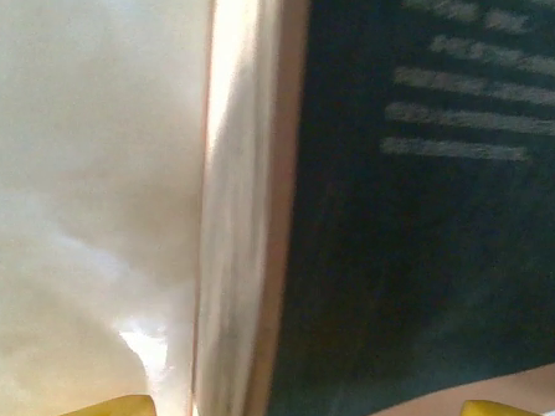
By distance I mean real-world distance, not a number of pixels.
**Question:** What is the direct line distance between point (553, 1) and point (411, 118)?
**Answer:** 1.4 inches

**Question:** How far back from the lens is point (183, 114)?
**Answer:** 3.3 inches

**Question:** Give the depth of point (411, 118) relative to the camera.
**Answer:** 3.1 inches

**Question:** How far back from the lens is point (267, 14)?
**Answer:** 2.6 inches

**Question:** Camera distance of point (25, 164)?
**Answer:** 3.0 inches

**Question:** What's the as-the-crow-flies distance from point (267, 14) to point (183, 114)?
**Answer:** 1.0 inches

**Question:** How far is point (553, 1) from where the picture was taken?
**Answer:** 3.3 inches

